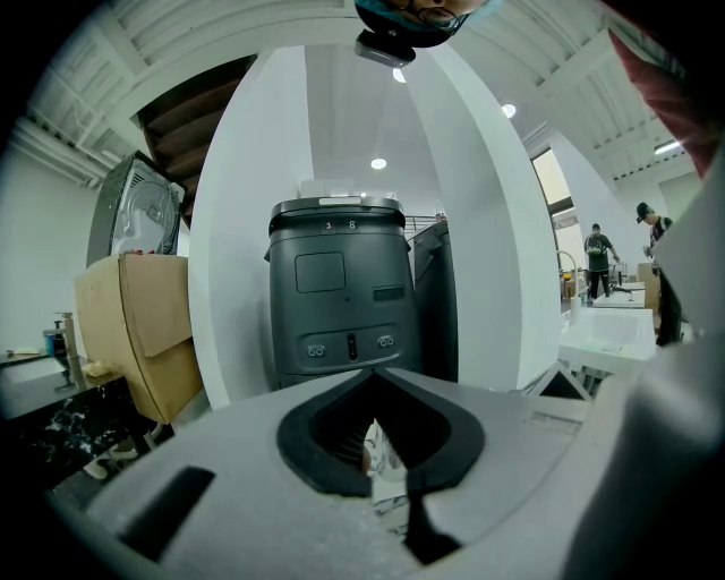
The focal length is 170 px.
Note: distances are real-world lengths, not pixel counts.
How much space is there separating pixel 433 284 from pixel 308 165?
7.943 feet

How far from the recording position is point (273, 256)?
1.800ft

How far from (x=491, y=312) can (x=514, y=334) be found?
8.7cm

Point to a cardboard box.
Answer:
[136, 340]

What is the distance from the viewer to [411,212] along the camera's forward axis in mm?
6847

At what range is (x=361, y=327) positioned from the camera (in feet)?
1.78

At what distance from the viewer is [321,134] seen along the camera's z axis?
3.66m

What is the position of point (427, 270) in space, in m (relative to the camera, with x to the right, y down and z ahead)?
(0.319, -0.094, 0.878)

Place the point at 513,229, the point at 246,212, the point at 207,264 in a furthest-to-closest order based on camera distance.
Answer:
the point at 246,212 > the point at 207,264 > the point at 513,229

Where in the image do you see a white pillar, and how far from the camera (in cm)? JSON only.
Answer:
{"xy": [244, 225], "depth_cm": 60.1}

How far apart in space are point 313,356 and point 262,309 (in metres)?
0.40

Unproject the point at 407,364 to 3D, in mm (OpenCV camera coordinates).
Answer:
(143, 273, 577)

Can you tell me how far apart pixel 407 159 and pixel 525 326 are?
6.03 metres

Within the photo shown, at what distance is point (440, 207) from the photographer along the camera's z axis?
6.14m

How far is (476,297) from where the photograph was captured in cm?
44.0

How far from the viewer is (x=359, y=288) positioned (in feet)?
1.80

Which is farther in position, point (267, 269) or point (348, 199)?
point (267, 269)

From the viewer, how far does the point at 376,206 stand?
1.755 feet

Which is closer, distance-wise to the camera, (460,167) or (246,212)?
(460,167)
